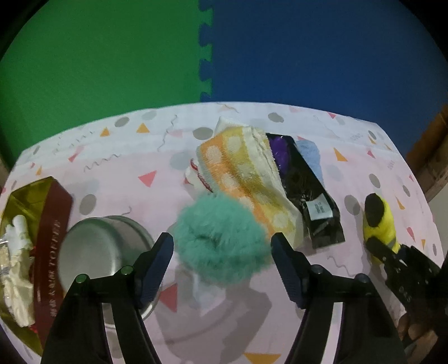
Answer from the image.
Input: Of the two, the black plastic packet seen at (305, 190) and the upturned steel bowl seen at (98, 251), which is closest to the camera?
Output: the upturned steel bowl
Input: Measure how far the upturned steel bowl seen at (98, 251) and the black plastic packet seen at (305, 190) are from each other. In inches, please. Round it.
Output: 7in
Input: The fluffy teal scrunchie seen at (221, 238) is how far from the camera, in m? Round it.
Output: 0.12m
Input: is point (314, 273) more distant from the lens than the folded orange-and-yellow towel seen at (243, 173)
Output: no
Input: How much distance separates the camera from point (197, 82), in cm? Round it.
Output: 29cm
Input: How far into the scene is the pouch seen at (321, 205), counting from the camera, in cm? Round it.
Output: 12cm
